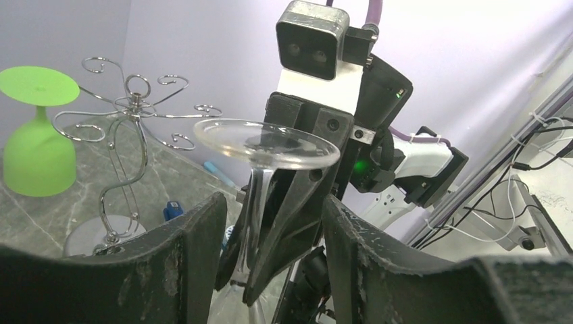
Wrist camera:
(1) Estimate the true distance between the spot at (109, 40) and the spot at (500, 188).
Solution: Roughly 1077 millimetres in a straight line.
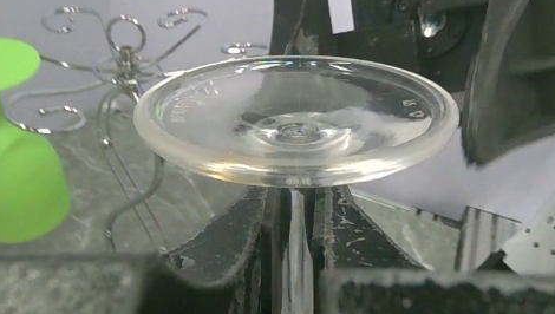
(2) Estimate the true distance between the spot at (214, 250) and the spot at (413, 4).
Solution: Roughly 175 millimetres in a straight line.
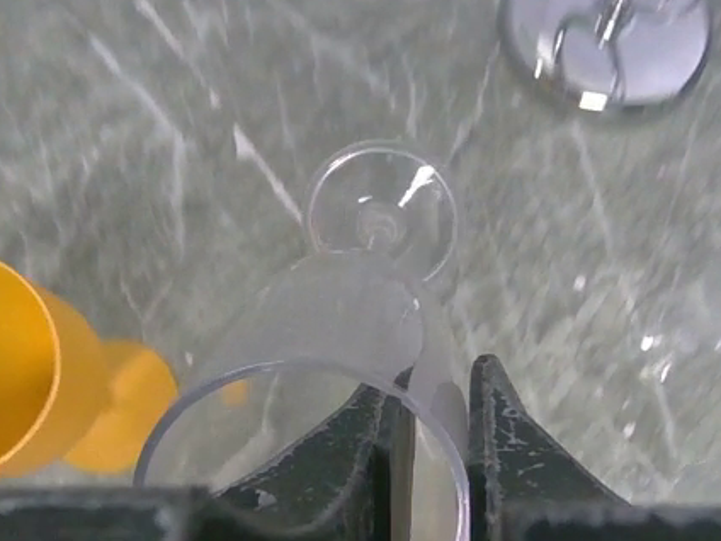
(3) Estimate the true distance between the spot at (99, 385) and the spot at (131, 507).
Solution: Roughly 314 millimetres in a straight line.
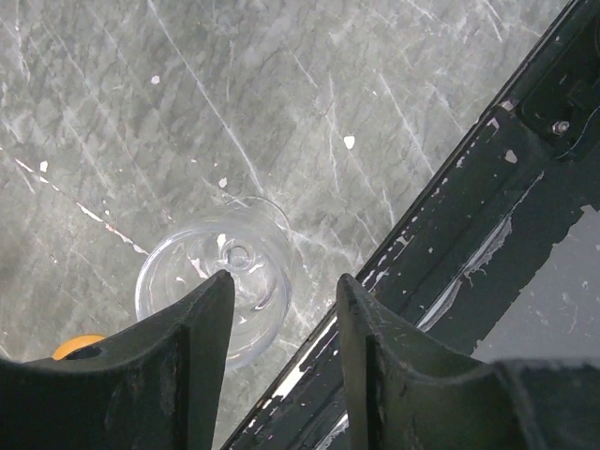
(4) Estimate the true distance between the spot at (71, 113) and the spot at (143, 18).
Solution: Roughly 93 millimetres in a straight line.
